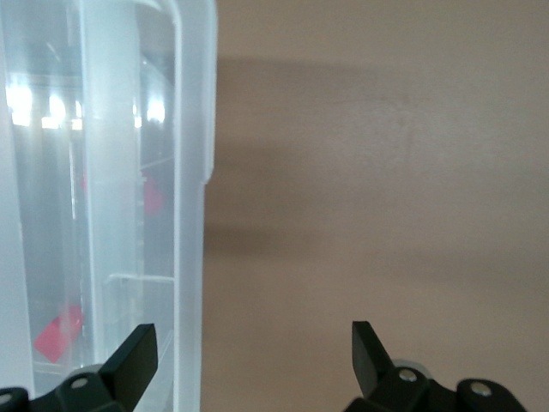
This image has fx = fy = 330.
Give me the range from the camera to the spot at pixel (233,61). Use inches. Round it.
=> 12
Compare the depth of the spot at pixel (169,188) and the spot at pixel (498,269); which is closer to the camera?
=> spot at pixel (169,188)
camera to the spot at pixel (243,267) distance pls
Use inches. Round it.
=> 14
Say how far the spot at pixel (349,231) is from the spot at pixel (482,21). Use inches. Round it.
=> 9
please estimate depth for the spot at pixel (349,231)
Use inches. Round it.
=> 13
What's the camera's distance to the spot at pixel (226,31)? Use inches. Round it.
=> 12
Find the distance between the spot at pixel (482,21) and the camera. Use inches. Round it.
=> 12
